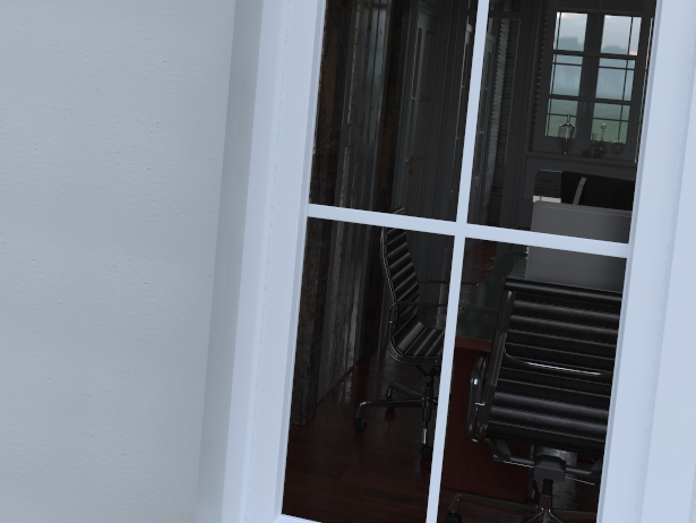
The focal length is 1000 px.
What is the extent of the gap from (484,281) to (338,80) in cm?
117

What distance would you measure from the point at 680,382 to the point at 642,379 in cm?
6

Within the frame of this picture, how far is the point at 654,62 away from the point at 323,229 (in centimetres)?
311

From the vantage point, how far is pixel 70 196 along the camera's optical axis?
1.98m

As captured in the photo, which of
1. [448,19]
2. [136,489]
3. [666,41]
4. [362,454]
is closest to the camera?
[666,41]

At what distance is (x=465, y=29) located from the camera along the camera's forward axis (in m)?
7.11

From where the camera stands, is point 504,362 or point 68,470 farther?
point 504,362

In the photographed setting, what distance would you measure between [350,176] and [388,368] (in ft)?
4.17

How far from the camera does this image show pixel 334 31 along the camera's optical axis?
4424 mm

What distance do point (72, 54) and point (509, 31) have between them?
9.28 metres

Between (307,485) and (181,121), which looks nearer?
(181,121)

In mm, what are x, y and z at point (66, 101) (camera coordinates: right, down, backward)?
(-559, -316, -1948)

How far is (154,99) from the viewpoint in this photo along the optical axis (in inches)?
74.7

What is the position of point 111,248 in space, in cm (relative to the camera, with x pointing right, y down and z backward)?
(-47, -3, -197)

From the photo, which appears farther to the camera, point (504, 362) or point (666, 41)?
point (504, 362)

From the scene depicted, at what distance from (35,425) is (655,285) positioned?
1.26 meters

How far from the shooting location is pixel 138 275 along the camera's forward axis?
77.3 inches

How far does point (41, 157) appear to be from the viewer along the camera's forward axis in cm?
198

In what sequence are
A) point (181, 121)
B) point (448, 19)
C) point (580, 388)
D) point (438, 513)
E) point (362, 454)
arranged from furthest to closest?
point (448, 19), point (362, 454), point (438, 513), point (580, 388), point (181, 121)

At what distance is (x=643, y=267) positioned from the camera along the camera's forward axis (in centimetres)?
160

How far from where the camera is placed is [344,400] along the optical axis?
5191 millimetres

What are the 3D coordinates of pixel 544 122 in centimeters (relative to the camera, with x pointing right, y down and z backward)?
(145, -103, -740)

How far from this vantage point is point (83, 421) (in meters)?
2.05
